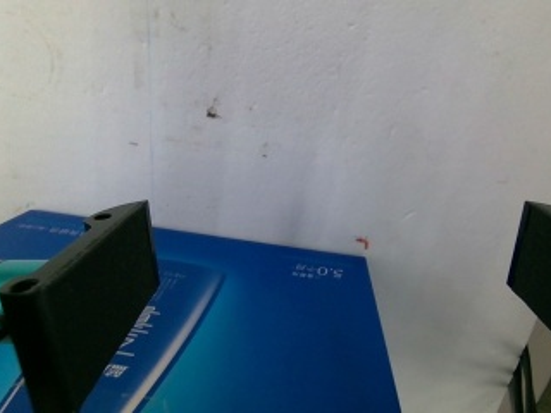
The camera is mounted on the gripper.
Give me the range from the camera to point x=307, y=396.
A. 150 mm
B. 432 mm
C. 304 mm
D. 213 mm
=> A
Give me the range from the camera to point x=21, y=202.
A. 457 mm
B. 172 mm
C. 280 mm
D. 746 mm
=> C
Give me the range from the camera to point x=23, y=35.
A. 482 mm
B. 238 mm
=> B
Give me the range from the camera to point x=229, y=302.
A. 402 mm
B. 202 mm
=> B
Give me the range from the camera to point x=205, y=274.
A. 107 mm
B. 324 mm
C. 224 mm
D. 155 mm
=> C
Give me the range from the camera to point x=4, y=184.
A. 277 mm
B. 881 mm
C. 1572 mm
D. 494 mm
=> A
